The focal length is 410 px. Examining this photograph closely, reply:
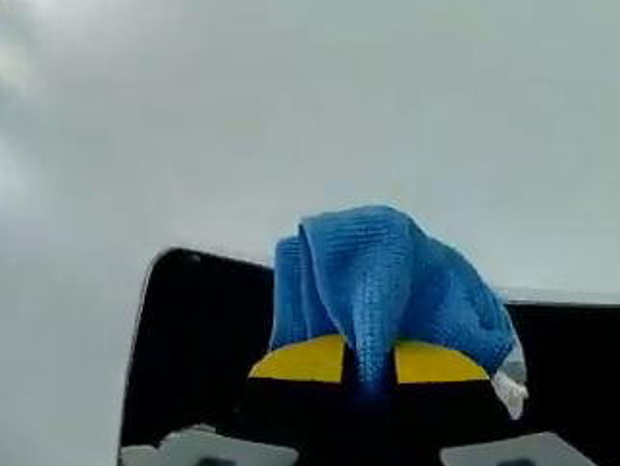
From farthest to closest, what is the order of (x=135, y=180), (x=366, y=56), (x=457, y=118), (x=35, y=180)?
(x=35, y=180), (x=135, y=180), (x=366, y=56), (x=457, y=118)

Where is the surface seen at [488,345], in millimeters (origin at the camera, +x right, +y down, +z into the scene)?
(51, 35, 108)

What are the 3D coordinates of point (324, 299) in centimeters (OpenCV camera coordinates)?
(0.4, 1.8, 10.7)

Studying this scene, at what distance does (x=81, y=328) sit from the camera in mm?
195

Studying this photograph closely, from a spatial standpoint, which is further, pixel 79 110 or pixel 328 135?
pixel 79 110

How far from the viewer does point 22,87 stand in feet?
0.993

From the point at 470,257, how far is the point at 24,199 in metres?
0.293

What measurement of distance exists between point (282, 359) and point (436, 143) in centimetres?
10.5

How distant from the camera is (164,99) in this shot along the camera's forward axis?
21.6 centimetres

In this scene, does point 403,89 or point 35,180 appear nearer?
point 403,89

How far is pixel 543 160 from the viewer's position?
0.446 feet

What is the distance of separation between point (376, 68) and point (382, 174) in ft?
0.176

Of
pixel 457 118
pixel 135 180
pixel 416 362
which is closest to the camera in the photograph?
pixel 416 362

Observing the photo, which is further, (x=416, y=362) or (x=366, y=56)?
(x=366, y=56)

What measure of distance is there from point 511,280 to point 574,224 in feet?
0.107

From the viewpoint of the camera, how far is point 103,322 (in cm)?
19.0

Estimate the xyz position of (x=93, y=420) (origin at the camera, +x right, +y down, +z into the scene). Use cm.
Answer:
(-11.5, 10.5, 17.8)

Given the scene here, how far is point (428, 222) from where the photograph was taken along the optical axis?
0.147m

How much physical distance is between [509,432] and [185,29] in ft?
0.868

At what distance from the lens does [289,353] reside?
100 mm

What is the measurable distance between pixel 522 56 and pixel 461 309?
0.389 feet

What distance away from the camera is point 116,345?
183 mm

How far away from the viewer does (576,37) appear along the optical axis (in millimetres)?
141
